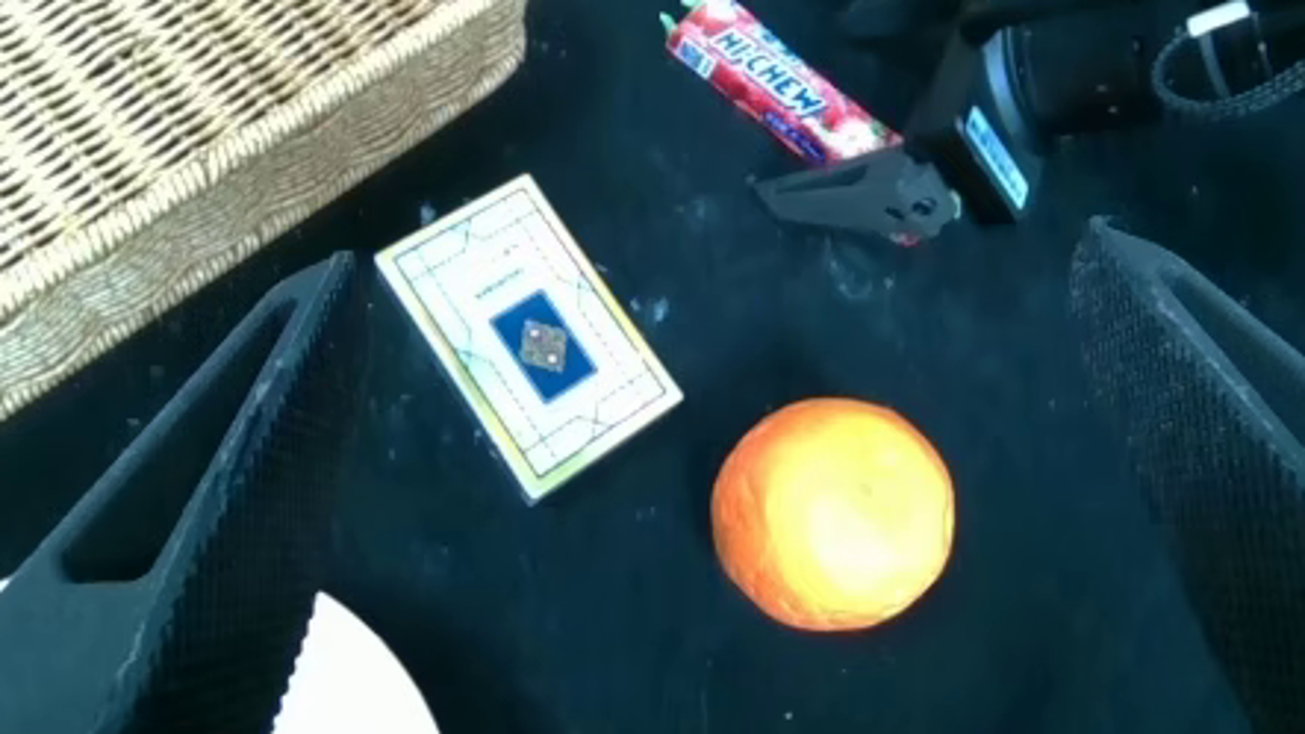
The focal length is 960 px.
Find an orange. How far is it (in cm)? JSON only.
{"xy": [832, 493], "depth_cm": 26.5}
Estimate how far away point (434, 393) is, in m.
0.316
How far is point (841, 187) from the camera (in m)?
0.328
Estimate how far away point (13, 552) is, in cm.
27.7
